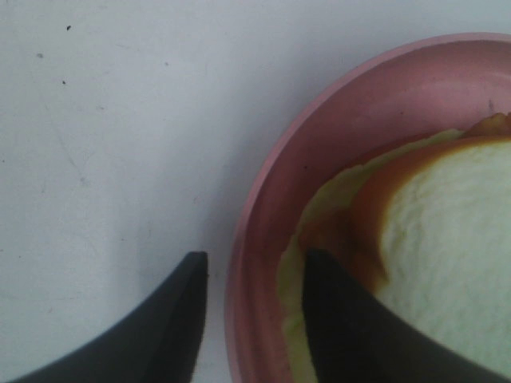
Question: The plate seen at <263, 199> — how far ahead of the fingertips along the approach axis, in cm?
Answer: 4.1 centimeters

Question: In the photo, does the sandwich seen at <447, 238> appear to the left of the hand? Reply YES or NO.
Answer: NO

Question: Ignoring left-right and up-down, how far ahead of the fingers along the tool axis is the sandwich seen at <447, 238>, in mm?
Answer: 17 millimeters

